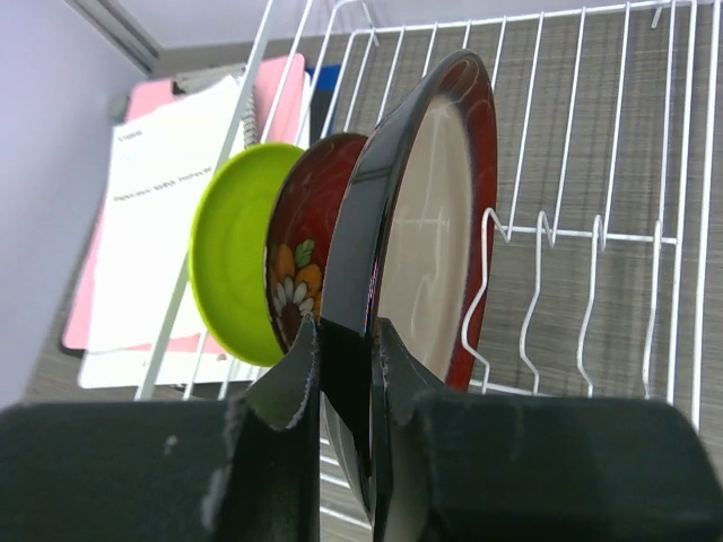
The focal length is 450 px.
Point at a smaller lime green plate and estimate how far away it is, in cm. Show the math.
Position in the image: (232, 217)
Edges: (230, 352), (251, 147)
Apparent span = √((251 − 230)² + (352 − 147)²) = 206 px
Actual span ≈ 13.0 cm
Distance = focal length × actual span / apparent span = 450 × 13.0 / 206 = 28.4 cm
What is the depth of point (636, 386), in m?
0.274
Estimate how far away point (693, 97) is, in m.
0.312
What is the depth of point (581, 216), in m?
0.315
